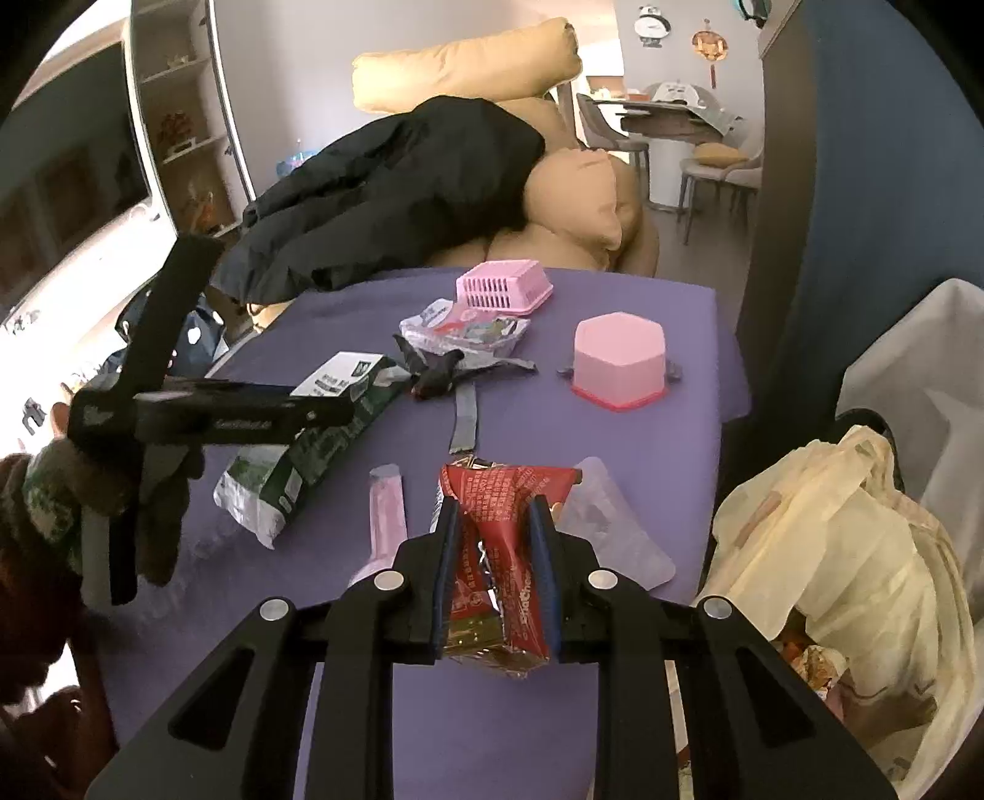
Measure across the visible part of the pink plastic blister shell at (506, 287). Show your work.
Actual size ≈ 9.1 cm
Opposite edges: (457, 289), (553, 286)
Size in pixels = √((553 - 457)² + (289 - 286)²) = 96 px
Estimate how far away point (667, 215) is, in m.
2.14
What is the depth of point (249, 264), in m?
0.50
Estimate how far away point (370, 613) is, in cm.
6.3
